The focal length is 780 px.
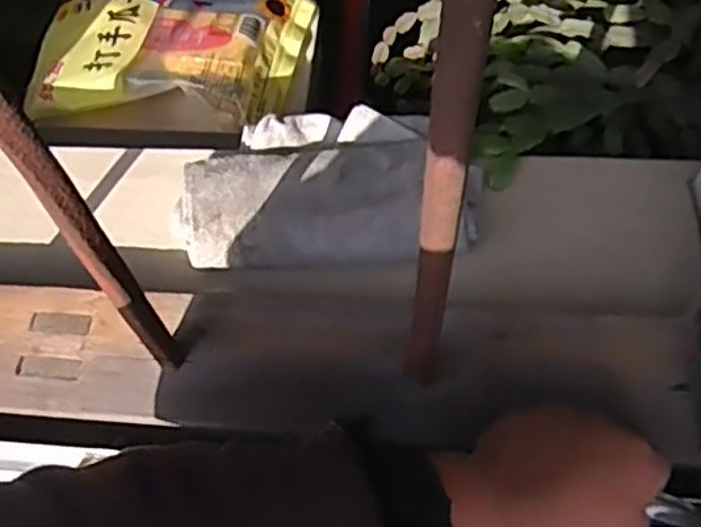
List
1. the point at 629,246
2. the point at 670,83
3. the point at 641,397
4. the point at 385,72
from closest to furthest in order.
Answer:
the point at 641,397, the point at 629,246, the point at 670,83, the point at 385,72

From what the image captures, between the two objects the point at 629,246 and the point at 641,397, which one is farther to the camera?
the point at 629,246

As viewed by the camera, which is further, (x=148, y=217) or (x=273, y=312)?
(x=148, y=217)

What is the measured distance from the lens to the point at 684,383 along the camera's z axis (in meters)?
0.452

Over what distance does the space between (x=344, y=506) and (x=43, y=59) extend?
2.298 feet

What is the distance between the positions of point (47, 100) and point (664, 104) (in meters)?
0.591

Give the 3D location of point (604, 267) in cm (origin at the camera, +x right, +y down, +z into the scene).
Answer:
(16.4, 0.1, 52.5)

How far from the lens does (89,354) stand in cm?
47.7

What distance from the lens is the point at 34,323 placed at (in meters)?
0.485

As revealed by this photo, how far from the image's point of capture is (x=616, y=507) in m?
0.347

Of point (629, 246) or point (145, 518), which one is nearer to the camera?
point (145, 518)

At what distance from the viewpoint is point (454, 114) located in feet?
0.753

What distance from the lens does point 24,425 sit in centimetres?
47.3

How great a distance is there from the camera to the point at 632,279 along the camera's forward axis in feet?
1.703

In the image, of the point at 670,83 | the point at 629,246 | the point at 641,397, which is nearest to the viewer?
the point at 641,397

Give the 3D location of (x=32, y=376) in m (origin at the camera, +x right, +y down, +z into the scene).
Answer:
(-0.195, 0.068, 0.473)

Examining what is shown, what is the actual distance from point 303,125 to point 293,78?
0.276 meters

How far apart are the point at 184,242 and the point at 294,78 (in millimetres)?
369

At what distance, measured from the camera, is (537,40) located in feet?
2.205

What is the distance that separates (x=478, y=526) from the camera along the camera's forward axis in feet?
1.060

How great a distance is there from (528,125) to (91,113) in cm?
47.4

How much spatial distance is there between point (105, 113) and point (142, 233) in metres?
0.307

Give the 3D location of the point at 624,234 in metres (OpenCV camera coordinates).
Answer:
(0.184, -0.021, 0.545)
